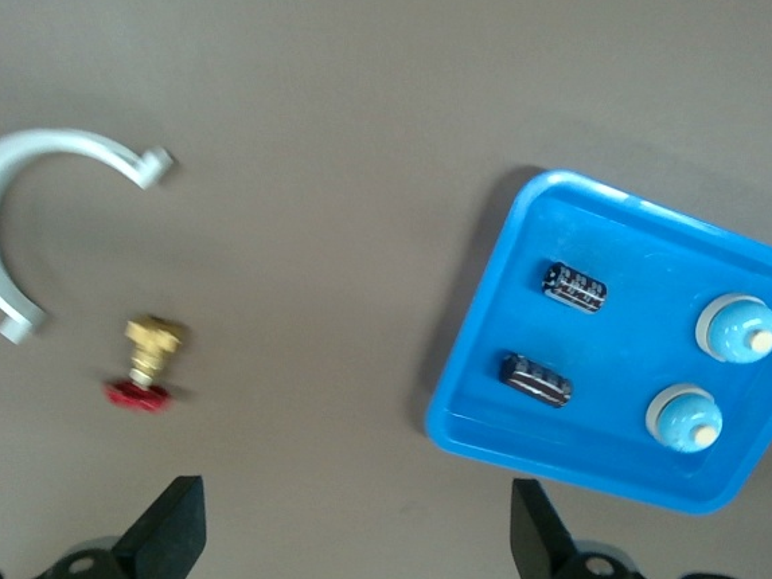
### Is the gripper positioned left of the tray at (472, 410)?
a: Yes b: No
a

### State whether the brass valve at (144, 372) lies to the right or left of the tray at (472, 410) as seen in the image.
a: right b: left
b

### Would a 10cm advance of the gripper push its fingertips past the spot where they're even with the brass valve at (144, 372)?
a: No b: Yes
a

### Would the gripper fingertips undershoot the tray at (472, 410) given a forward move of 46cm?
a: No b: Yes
a

